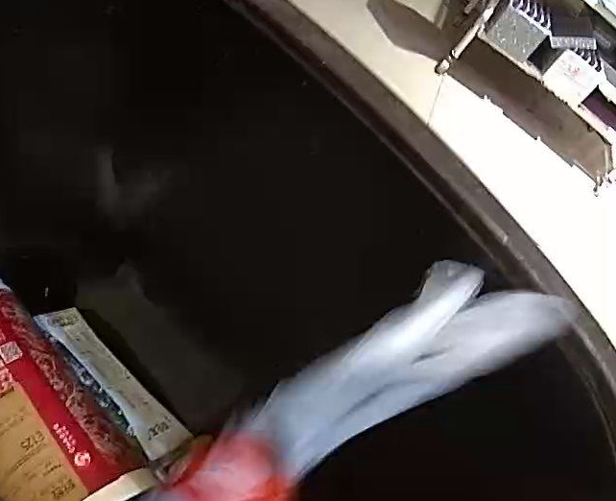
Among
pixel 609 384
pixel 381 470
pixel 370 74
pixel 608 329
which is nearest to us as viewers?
pixel 609 384

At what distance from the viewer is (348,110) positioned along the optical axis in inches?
6.06

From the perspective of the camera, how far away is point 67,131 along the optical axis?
0.224 metres

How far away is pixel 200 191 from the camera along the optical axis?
0.210 metres

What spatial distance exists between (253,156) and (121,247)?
0.407 feet

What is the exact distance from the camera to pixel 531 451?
150 millimetres

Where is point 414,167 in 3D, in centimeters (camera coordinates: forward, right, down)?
(14.9, 2.7, -2.2)

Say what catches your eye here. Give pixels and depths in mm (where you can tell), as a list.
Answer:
- red cylindrical can (32, 412): 235 mm
- dark trash bin (540, 277): 139 mm
- paper packet (108, 383)

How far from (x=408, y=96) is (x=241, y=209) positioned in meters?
1.084

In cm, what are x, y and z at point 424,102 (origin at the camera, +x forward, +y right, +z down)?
(122.4, 25.3, -32.3)

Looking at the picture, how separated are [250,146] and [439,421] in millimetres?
106

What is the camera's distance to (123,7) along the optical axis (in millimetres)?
180

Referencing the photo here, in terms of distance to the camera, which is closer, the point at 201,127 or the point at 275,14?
the point at 275,14

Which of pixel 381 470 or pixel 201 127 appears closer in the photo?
pixel 201 127

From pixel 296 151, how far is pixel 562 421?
105 millimetres

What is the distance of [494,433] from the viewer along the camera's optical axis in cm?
16.0

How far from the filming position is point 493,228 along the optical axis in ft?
0.468

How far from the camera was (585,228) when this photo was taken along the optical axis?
1.257m
